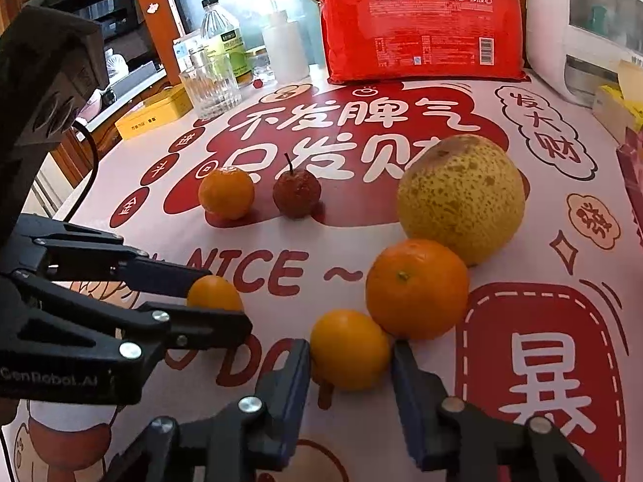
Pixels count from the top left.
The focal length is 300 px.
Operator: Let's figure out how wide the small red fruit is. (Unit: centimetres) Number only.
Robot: 3.2
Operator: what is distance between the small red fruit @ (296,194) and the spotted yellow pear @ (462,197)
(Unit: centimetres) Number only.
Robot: 10.6
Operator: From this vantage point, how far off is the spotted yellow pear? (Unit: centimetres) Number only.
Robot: 11.9
